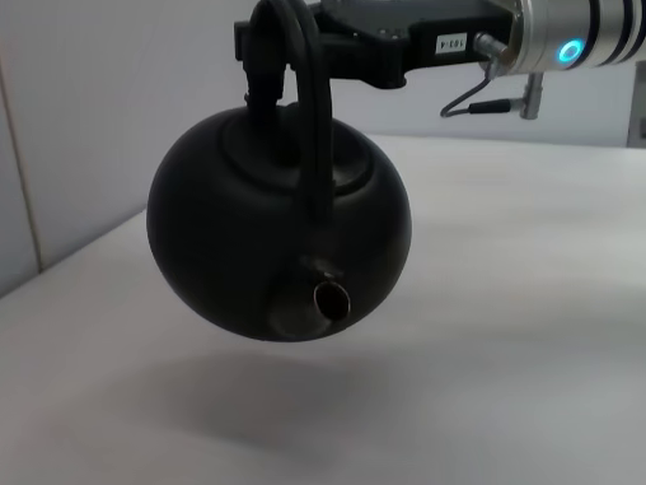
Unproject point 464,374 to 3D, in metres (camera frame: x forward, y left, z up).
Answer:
(0.428, -0.079, -0.074)

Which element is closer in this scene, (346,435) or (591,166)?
(346,435)

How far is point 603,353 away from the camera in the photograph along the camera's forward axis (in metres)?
0.441

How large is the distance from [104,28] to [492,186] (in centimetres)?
35.8

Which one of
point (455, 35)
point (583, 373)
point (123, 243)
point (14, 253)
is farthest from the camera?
point (123, 243)

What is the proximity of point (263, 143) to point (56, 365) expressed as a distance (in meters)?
0.216

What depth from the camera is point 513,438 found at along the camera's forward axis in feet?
1.232

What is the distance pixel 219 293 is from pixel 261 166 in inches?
2.24

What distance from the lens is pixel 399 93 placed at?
0.857 m

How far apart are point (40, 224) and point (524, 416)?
376mm

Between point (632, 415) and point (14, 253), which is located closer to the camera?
point (632, 415)

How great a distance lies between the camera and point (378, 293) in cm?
34.7

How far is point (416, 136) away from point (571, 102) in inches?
6.69

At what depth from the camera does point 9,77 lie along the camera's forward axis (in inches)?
21.05

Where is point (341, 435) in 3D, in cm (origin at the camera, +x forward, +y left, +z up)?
(38.5, -0.9, -9.7)

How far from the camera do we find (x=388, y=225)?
1.122ft

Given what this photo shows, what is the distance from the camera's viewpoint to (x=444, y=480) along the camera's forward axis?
1.153 feet

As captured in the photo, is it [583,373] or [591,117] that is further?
[591,117]

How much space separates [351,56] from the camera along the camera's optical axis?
35.5 centimetres

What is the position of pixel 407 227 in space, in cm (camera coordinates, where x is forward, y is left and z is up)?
(36.1, -3.9, 0.7)

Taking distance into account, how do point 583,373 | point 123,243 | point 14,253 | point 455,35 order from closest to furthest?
point 455,35 → point 583,373 → point 14,253 → point 123,243

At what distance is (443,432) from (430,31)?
0.195 metres

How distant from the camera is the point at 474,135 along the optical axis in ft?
2.789
